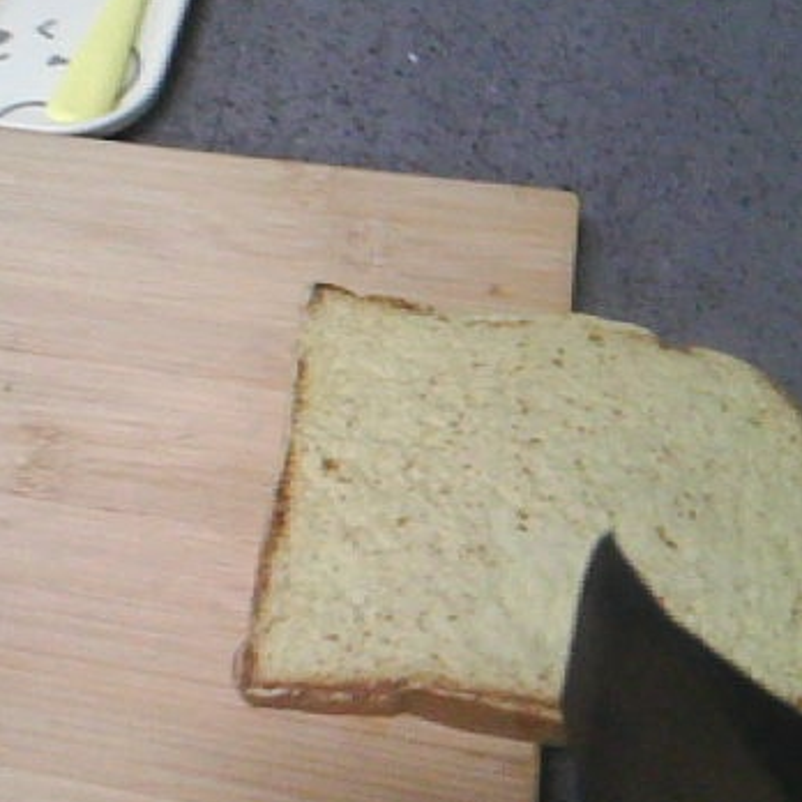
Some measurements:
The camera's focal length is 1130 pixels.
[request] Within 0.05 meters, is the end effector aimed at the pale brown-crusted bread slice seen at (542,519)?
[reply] no
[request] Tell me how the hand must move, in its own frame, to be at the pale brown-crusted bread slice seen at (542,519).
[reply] right by 0.071 meters / down by 0.066 meters / forward by 0.158 meters
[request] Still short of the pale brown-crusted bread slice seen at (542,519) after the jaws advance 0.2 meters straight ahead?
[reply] no
